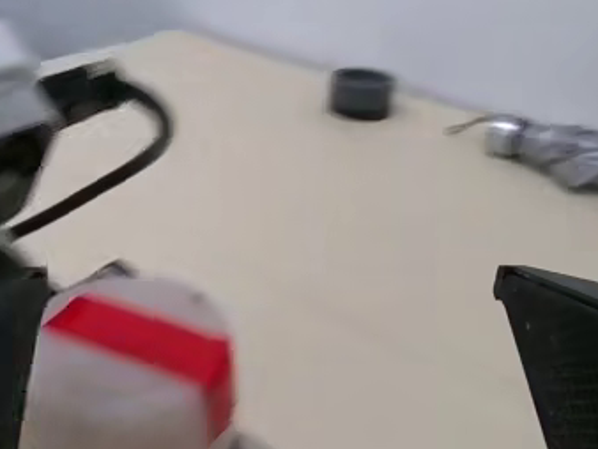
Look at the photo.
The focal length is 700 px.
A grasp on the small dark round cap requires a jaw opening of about 5.7 centimetres.
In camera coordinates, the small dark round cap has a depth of 65.3 centimetres.
